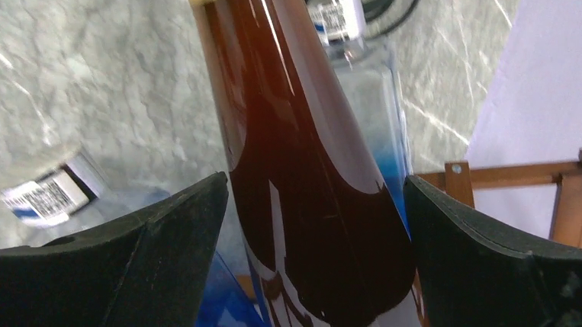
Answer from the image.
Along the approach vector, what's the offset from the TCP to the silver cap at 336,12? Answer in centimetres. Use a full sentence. Along the tool axis, the silver cap at 336,12 sits beyond the tool tip by 7.8 cm.
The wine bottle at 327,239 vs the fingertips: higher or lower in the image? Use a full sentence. In the image, the wine bottle at 327,239 appears lower than the fingertips.
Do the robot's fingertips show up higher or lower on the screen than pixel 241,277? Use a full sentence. The robot's fingertips are higher in the photo.
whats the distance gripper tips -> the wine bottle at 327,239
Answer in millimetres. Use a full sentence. The wine bottle at 327,239 lies roughly 47 mm from the fingertips.
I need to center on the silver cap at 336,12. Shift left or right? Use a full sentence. To bring the tool in line with the silver cap at 336,12, nudge it right.
